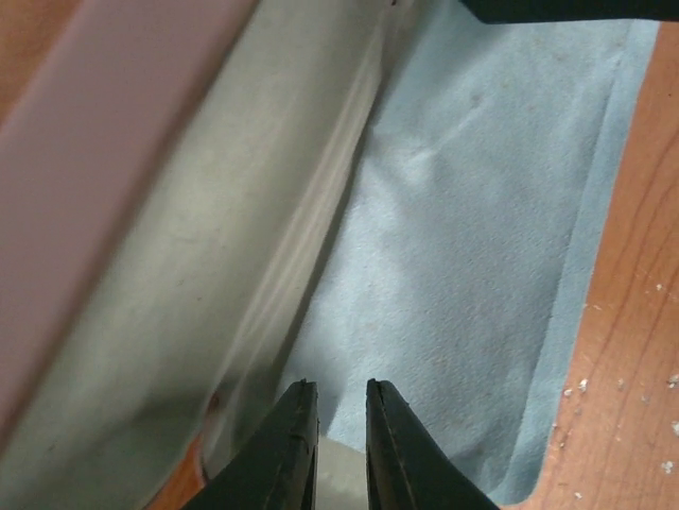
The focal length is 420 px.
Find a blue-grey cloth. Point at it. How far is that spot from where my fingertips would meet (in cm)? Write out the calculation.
Where the fingertips would meet: pixel (341, 408), depth: about 9.5 cm
Blue-grey cloth: pixel (451, 291), depth: about 11.3 cm
Ahead = object depth - fingertip depth = 11.3 - 9.5 = 1.8 cm
Right of the fingertips: about 3.0 cm
Down from the fingertips: about -2.5 cm
Distance = sqrt(ahead^2 + right^2 + down^2) = sqrt(1.8^2 + 3.0^2 + (-2.5)^2) = 4.3 cm
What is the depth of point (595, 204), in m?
0.119
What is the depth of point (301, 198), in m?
0.114
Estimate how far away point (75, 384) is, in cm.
9.2
